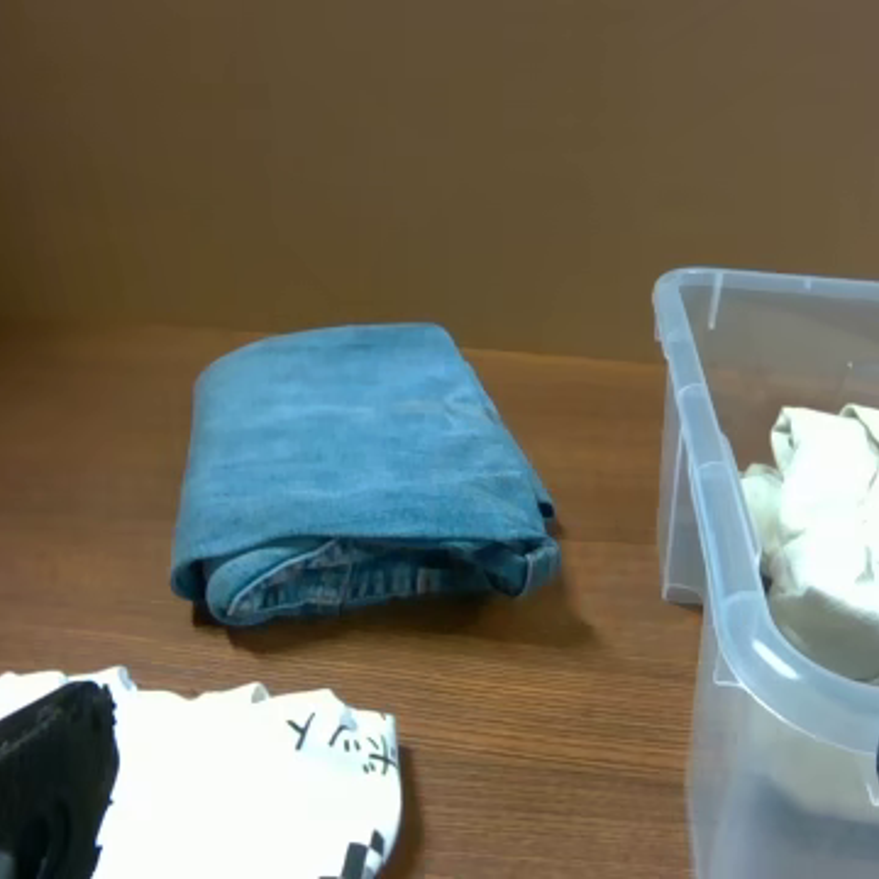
Query: Should someone behind the camera, looking the same way, grab the white garment near (x=255, y=792) with their right or left hand if they want to reach across their body?
A) right
B) left
Result: A
Query: If only the left half of the picture were kept, would the part of the white garment near (x=255, y=792) be cropped out?
A) no
B) yes
Result: A
